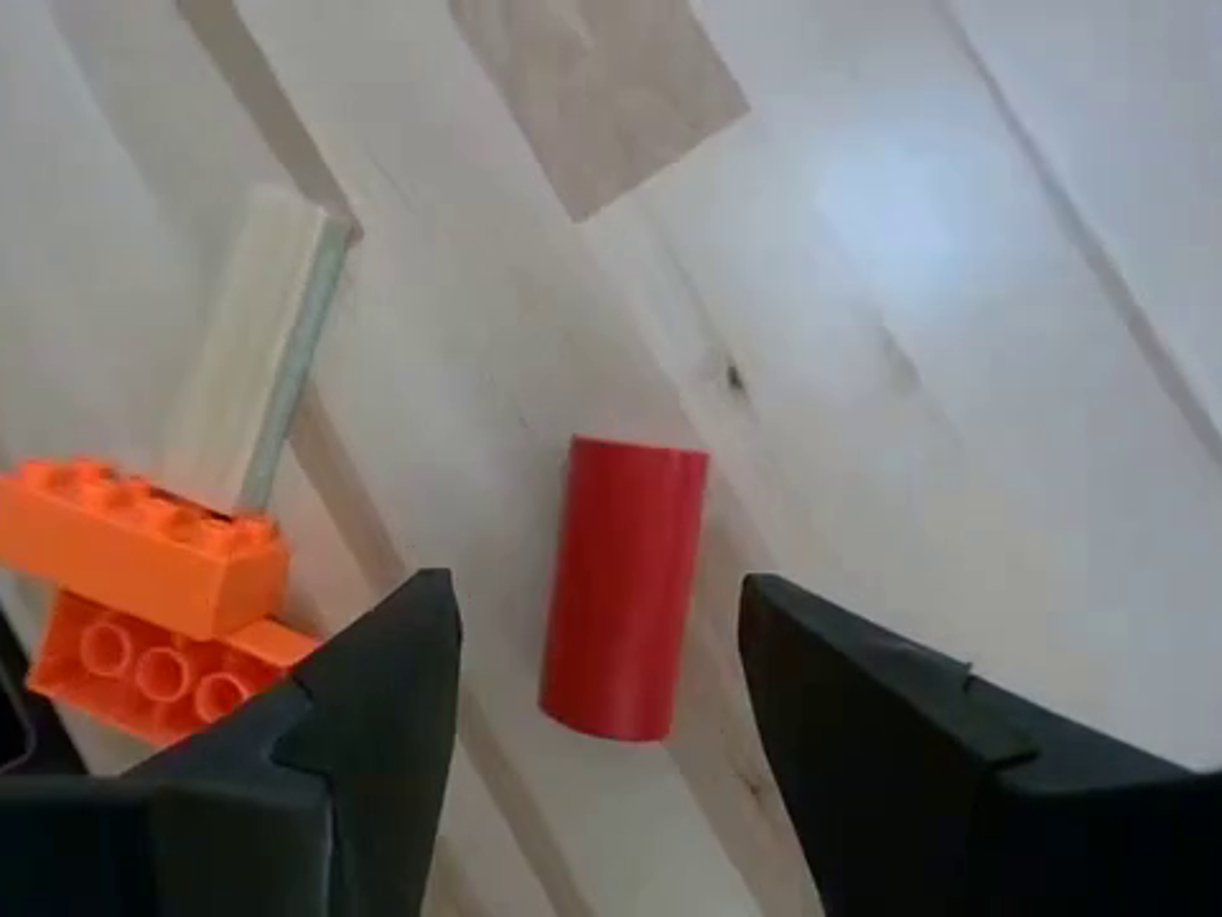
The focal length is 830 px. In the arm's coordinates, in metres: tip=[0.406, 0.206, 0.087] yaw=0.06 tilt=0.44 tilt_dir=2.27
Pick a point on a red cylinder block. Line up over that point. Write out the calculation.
Red cylinder block: at (622, 587)
Going straight down, the gripper lands at: (656, 555)
Gap right in the picture ≈ -0.006 m
Gap up in the picture ≈ -0.007 m
Picture right, in the arm's axes = (cos(yaw), sin(yaw)) = (cos(0.06), sin(0.06)) = (0.998, 0.060)
Picture up, in the arm's axes = (-sin(yaw), cos(yaw)) = (-0.060, 0.998)
Move = gap right × picture right + gap up × picture up = -0.006 × (0.998, 0.060) + (-0.007) × (-0.060, 0.998) = (-0.006, -0.007) m
Target = tip + move = (0.406, 0.206) + (-0.006, -0.007) = (0.400, 0.199) m
Length of the move = √((-0.006)² + (-0.007)²) = 0.009 m
Lined up already (within 0.02 m)? 0.009 < 0.02, so yes
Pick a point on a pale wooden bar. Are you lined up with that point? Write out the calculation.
Pale wooden bar: at (266, 324)
Going straight down, the gripper lands at: (656, 555)
Gap right in the picture ≈ -0.094 m
Gap up in the picture ≈ 0.051 m
Picture right, in the arm's axes = (cos(yaw), sin(yaw)) = (cos(0.06), sin(0.06)) = (0.998, 0.060)
Picture up, in the arm's axes = (-sin(yaw), cos(yaw)) = (-0.060, 0.998)
Move = gap right × picture right + gap up × picture up = -0.094 × (0.998, 0.060) + 0.051 × (-0.060, 0.998) = (-0.097, 0.045) m
Target = tip + move = (0.406, 0.206) + (-0.097, 0.045) = (0.309, 0.251) m
Length of the move = √((-0.097)² + 0.045²) = 0.107 m
Lined up (within 0.02 m)? 0.107 ≥ 0.02, so no
